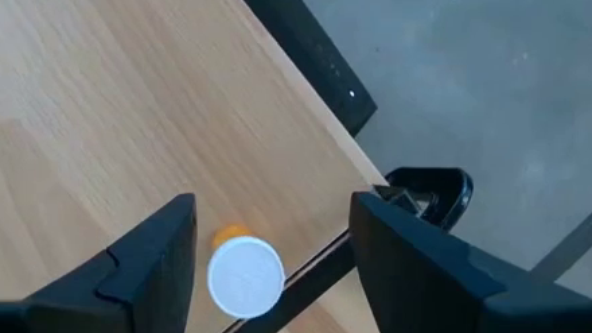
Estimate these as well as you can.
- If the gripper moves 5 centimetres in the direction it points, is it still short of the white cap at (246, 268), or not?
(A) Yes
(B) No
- B
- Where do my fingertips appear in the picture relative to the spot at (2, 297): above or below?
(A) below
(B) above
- B
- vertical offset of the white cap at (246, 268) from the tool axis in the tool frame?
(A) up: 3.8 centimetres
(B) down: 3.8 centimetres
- B
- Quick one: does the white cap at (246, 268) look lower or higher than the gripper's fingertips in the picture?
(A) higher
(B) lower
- B
